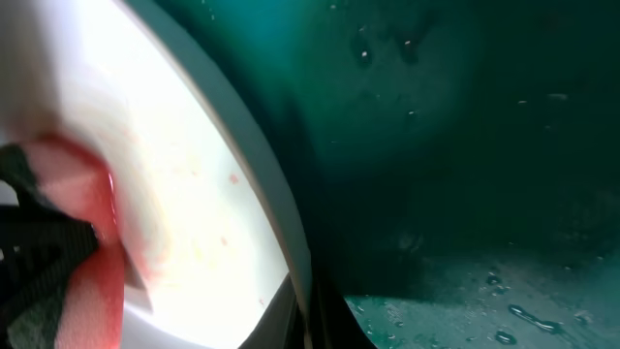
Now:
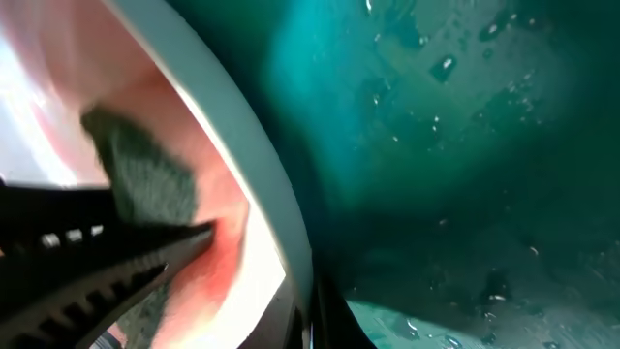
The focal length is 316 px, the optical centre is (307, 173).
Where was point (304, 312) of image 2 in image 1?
on the gripper
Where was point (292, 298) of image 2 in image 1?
on the gripper
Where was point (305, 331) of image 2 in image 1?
on the gripper
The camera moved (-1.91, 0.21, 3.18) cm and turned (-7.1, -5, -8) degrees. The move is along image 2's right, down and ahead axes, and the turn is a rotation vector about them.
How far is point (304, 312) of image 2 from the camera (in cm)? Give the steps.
In image 1: it moves with the camera, so can't triangulate
Estimated depth ≈ 7.3 cm
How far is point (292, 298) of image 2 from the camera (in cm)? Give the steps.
In image 1: it moves with the camera, so can't triangulate
Estimated depth ≈ 7.2 cm
